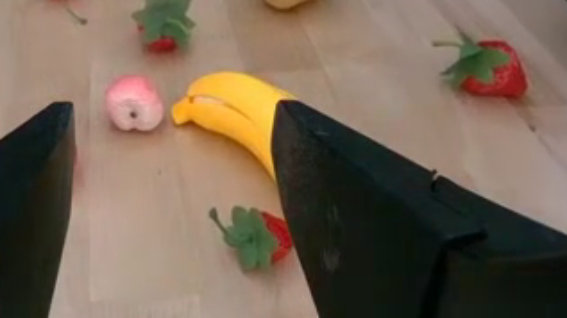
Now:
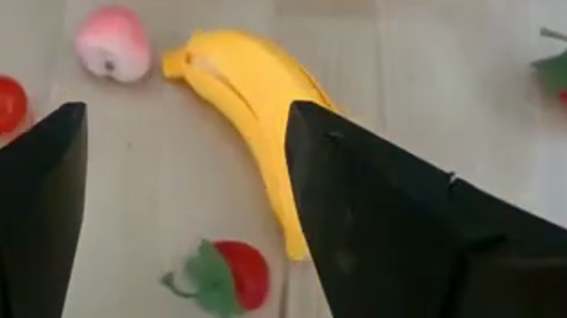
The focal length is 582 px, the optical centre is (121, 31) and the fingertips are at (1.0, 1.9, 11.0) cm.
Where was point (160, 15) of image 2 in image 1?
[162, 86]
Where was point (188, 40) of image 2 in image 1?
[188, 90]
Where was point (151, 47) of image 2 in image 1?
[161, 101]
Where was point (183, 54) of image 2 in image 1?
[186, 99]
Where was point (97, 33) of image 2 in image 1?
[121, 90]
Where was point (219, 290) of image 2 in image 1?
[254, 243]
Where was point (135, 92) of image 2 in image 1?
[155, 138]
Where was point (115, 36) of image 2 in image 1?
[135, 89]
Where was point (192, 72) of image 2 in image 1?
[196, 108]
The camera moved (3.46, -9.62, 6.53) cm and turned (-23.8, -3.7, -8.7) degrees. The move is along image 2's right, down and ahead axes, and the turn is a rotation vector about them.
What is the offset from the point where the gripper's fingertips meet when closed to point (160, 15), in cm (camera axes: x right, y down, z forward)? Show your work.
Same point in image 1: (162, 86)
Lens distortion: small
With the camera's turn undone = (162, 86) rotated by (23.8, 3.7, 8.7) degrees = (213, -153)
Shift in y = -153 − 15 = -168 px
Pixels from centre = -153 − 31 = -184 px
Depth = (focal length × move down − pixels from centre × move ahead) / shift = (582 × (-9.62) − (-184) × 6.53) / (-168) = (-5598.84 − (-1201.52)) / (-168) = -4397.32 / (-168) = 26.2 cm
Right of the camera = (x − centre x) × depth / focal length = (160 − 121) × 26.2 / 582 = 1.8 cm
Down from the camera = (y − centre y) × depth / focal length = (15 − 31) × 26.2 / 582 = -0.7 cm
Offset = (right, down, depth) − fingertips = (1.8, -0.7, 26.2) − (1.0, 1.9, 11.0) = (0.8, -2.6, 15.2) cm
Is that point where the fingertips would close? no
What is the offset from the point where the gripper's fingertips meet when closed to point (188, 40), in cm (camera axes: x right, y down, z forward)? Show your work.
Same point in image 1: (188, 90)
Lens distortion: small
With the camera's turn undone = (188, 90) rotated by (23.8, 3.7, 8.7) degrees = (239, -145)
Shift in y = -145 − 40 = -185 px
Pixels from centre = -145 − 31 = -176 px
Depth = (focal length × move down − pixels from centre × move ahead) / shift = (582 × (-9.62) − (-176) × 6.53) / (-185) = (-5598.84 − (-1149.28)) / (-185) = -4449.56 / (-185) = 24.1 cm
Right of the camera = (x − centre x) × depth / focal length = (188 − 121) × 24.1 / 582 = 2.8 cm
Down from the camera = (y − centre y) × depth / focal length = (40 − 31) × 24.1 / 582 = 0.4 cm
Offset = (right, down, depth) − fingertips = (2.8, 0.4, 24.1) − (1.0, 1.9, 11.0) = (1.8, -1.5, 13.1) cm
Is that point where the fingertips would close? no
